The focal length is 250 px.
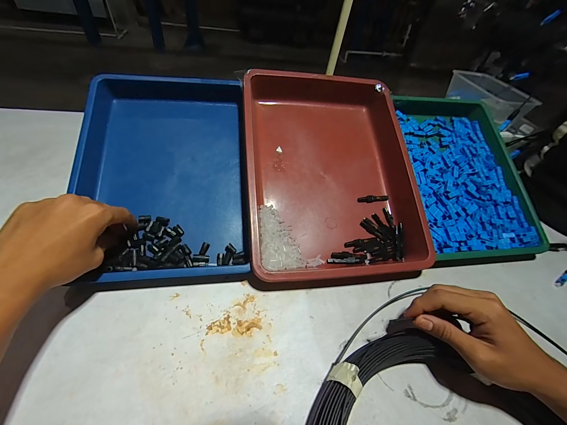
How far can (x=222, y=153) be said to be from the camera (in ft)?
1.35

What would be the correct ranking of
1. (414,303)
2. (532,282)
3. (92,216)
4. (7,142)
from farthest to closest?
(7,142)
(532,282)
(414,303)
(92,216)

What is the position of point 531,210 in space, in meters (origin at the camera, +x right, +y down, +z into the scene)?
(0.432, -0.003, 0.436)

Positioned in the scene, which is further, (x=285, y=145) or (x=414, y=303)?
(x=285, y=145)

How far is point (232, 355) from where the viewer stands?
27.9 centimetres

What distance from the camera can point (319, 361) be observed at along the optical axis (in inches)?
11.29

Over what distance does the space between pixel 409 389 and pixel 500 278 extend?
0.847ft

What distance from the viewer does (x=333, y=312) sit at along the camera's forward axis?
0.33 m

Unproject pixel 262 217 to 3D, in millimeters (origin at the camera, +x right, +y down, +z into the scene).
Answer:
(-31, 8, 370)

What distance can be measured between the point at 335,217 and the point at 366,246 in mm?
67

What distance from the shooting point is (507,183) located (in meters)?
0.47

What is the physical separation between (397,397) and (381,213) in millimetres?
253

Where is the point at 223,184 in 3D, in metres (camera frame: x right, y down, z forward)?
(-0.095, -0.045, 0.396)

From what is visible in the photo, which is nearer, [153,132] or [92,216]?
[92,216]

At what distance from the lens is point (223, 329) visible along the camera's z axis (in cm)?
29.7

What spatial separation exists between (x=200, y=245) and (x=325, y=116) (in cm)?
33.1

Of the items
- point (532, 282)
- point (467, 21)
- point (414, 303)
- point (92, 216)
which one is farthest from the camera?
point (467, 21)

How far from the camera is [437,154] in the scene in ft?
1.58

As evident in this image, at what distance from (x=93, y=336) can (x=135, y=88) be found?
37.4 centimetres

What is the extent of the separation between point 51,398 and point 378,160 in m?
0.53

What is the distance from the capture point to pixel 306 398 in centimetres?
26.1

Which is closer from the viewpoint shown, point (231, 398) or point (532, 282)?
point (231, 398)

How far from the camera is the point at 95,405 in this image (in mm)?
237
